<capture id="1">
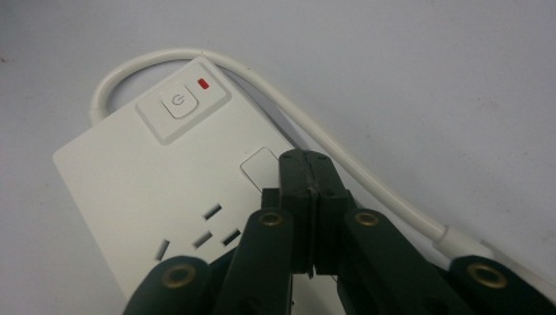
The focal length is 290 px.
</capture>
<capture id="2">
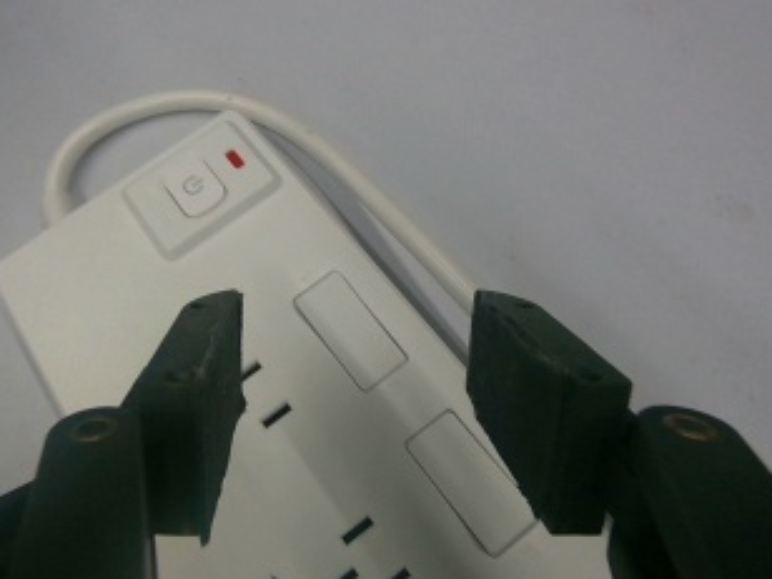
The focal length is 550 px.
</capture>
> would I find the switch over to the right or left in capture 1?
left
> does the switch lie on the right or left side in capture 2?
left
